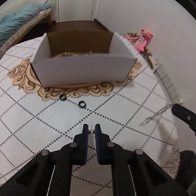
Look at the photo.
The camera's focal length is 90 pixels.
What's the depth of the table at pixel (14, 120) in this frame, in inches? About 4.7 in.
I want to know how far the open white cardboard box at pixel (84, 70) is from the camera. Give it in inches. About 5.9 in from the camera.
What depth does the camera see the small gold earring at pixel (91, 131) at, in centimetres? That's 13.3 cm.
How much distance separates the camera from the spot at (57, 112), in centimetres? Depth: 14.6 cm.
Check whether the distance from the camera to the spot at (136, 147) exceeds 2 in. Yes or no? Yes
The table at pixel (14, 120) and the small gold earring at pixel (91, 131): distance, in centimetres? Estimated: 14.8 cm.
